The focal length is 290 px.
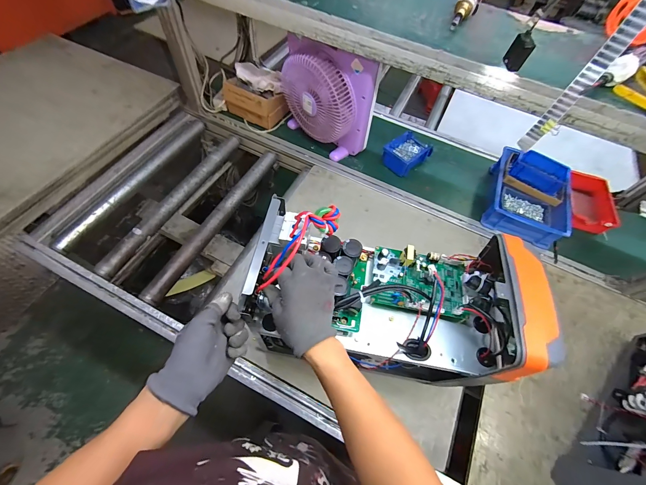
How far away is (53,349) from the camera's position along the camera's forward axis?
4.454ft

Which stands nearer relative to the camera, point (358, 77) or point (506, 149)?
point (358, 77)

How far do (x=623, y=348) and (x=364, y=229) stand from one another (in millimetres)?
701

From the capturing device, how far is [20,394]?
1225 millimetres

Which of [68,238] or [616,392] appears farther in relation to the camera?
[68,238]

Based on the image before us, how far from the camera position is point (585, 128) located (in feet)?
1.922

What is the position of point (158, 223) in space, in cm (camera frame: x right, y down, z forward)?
(-47.5, -5.4, 83.1)

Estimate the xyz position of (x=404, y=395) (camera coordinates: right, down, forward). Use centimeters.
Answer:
(18.2, 34.3, 64.7)

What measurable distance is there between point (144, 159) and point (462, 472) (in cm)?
119.9

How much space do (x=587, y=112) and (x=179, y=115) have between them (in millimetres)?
1160

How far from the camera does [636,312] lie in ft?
2.569

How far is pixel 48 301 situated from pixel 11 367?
30.5cm

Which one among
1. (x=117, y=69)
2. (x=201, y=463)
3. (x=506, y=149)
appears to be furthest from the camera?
(x=117, y=69)

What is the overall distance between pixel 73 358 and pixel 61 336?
0.121 meters

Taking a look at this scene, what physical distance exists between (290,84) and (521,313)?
0.857 metres

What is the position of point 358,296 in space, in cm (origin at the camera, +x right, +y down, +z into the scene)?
(5.3, 8.0, 43.1)

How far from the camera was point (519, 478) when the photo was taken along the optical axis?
0.576m

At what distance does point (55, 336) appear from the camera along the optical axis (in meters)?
1.367

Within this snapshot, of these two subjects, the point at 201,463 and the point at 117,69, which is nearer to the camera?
the point at 201,463

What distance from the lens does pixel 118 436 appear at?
0.292 m

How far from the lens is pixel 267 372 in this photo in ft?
2.087

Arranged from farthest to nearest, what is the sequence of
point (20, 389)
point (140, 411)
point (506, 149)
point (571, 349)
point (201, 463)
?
point (20, 389)
point (506, 149)
point (571, 349)
point (140, 411)
point (201, 463)

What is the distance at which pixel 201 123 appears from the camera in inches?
41.21
